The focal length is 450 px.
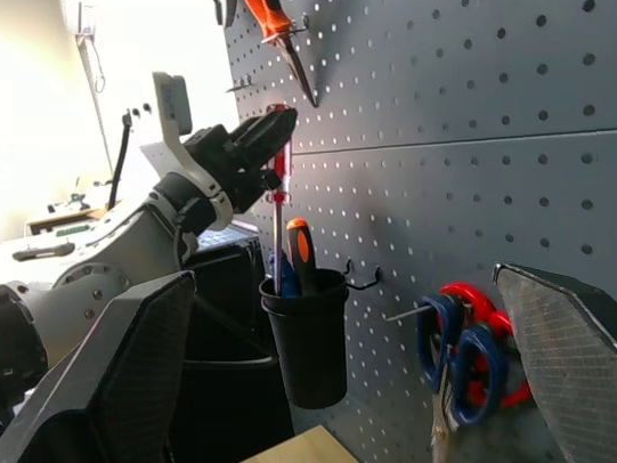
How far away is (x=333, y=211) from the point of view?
0.46 m

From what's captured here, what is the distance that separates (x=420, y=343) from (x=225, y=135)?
211mm

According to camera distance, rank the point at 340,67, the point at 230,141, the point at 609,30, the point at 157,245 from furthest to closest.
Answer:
the point at 340,67 → the point at 230,141 → the point at 157,245 → the point at 609,30

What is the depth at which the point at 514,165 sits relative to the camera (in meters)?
0.26

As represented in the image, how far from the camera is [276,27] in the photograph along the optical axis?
15.79 inches

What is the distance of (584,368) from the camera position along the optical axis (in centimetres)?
7.5

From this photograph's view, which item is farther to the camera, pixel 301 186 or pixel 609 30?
pixel 301 186

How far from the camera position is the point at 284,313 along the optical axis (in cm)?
38.3

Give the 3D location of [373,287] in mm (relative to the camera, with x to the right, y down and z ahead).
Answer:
(61, 54, 427)

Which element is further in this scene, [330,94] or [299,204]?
[299,204]

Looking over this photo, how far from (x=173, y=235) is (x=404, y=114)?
185mm

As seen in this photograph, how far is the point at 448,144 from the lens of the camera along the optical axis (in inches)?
11.90

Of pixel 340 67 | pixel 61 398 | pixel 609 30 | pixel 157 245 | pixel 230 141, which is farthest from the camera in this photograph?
pixel 340 67

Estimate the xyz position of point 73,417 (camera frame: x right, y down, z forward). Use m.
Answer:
(-0.032, 0.025, 0.059)

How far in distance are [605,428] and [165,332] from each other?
0.08 metres

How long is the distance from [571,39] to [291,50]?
0.26 meters

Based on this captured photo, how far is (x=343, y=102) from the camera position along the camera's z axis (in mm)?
395

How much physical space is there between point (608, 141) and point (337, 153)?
242mm

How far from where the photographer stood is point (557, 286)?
84 millimetres

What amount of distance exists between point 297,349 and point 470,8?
28.3 centimetres

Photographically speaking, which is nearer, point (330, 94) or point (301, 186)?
point (330, 94)

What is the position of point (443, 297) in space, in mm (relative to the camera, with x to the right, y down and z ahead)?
(91, 45, 306)

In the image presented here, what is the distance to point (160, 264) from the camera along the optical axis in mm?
291
